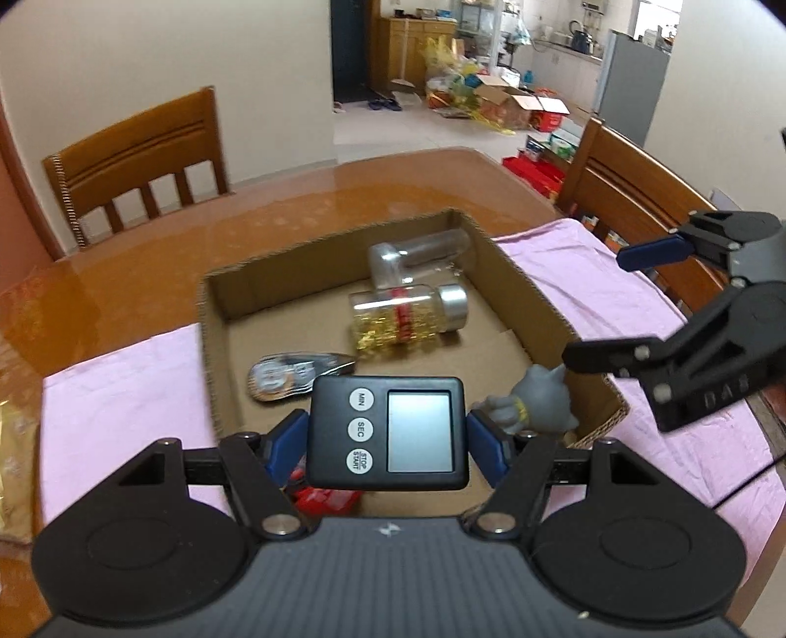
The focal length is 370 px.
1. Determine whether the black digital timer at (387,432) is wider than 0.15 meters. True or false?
False.
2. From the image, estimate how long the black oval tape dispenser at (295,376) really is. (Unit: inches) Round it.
3 inches.
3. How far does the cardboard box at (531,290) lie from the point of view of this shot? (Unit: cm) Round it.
28 centimeters.
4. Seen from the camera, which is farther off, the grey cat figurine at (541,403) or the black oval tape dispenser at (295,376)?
The black oval tape dispenser.
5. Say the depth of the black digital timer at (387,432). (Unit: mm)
137 millimeters.
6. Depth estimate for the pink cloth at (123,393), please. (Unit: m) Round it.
0.28 meters.
